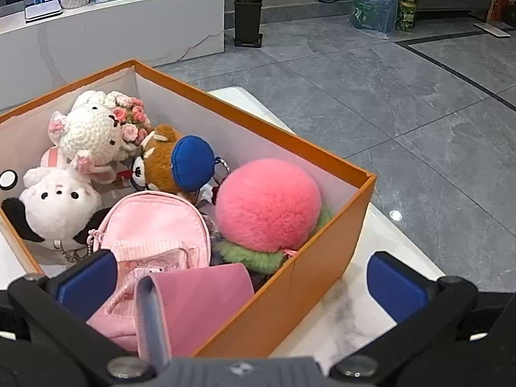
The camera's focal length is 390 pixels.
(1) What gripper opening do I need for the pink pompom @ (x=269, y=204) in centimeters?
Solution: ~7.8 cm
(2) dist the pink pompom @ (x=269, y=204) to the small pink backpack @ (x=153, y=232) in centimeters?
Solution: ~8.9 cm
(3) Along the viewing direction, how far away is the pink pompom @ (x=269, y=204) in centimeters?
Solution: ~28.0 cm
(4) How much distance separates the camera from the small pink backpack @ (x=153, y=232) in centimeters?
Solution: ~28.5 cm
